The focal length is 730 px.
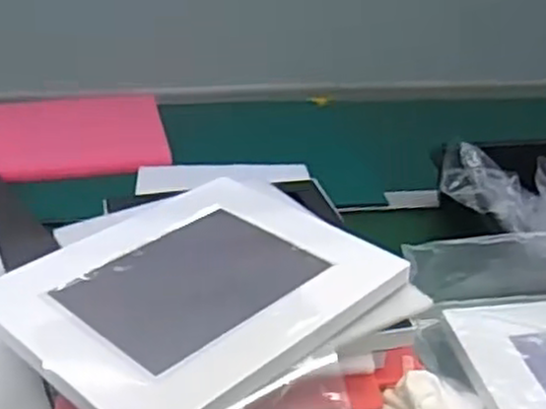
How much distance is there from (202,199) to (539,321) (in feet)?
1.169

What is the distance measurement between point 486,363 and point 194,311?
0.267 m

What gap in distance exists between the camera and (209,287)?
64.4 centimetres

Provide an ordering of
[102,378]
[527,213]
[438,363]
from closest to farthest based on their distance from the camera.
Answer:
[102,378]
[438,363]
[527,213]

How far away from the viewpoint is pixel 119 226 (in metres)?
0.725

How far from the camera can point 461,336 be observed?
0.693 m

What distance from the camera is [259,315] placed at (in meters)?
0.596

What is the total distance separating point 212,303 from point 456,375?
0.238 metres

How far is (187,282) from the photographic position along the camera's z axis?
0.649m

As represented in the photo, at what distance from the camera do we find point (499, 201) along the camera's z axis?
0.809m

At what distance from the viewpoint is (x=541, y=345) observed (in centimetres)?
68.5

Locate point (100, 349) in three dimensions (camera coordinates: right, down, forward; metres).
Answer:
(-0.133, 0.112, 0.559)

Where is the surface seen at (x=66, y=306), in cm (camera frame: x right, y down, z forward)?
(-17.3, 8.6, 60.8)

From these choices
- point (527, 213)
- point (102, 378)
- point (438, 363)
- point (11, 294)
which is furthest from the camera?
point (527, 213)

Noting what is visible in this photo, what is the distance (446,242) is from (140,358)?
0.331 metres

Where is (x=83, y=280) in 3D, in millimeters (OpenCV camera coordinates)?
(-168, 68, 645)

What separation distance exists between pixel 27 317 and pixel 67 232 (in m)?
0.167

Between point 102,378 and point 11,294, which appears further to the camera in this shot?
point 11,294

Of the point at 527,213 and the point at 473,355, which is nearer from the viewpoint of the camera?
the point at 473,355

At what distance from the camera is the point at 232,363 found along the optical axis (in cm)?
53.6

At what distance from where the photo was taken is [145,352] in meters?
0.565

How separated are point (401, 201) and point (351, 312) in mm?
420
